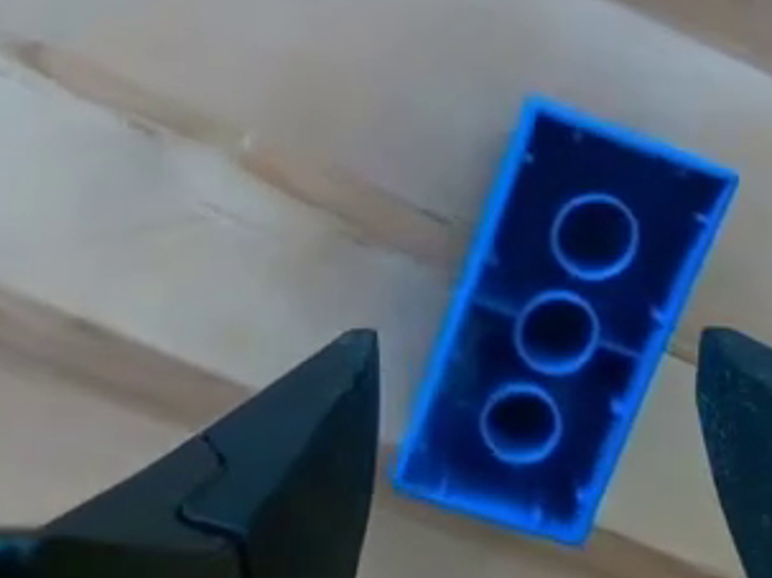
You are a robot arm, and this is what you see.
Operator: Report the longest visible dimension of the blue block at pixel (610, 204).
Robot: 6.4 centimeters
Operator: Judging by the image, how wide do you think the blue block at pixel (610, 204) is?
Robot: 3.3 centimeters
